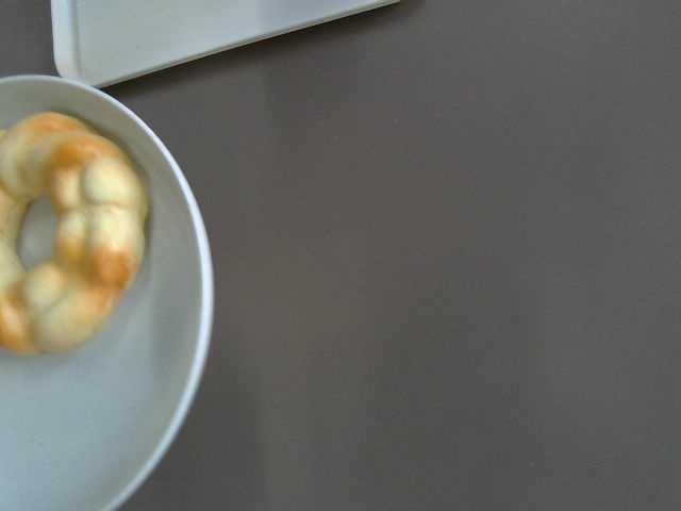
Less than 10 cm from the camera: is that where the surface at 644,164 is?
No.
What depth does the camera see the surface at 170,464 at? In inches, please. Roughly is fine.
Roughly 14 in from the viewpoint.
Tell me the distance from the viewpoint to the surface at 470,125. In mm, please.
307 mm or so.
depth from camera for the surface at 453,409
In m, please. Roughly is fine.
The depth is 0.30 m.
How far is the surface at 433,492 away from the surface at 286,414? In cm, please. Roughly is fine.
Roughly 11 cm.
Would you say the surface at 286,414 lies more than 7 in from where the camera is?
Yes.
